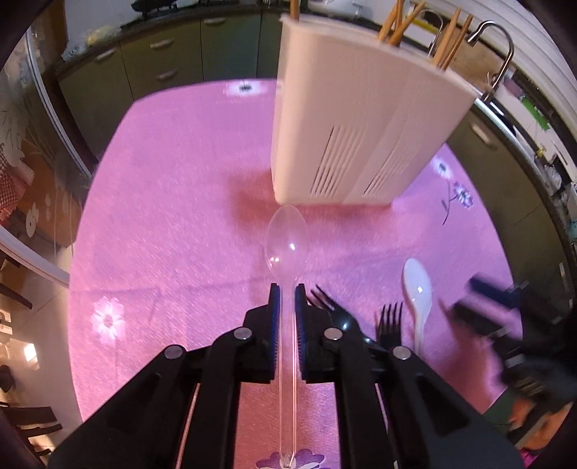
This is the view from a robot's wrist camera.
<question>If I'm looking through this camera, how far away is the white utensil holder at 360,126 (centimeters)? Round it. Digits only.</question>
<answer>12</answer>
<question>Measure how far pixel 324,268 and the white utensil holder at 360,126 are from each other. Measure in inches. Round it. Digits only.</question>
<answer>5</answer>
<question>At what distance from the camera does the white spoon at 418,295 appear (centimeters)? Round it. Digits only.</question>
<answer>18</answer>
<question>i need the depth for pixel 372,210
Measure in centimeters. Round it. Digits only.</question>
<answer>22</answer>
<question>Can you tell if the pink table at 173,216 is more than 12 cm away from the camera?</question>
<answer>yes</answer>
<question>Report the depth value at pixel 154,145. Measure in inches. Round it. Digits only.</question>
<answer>9</answer>
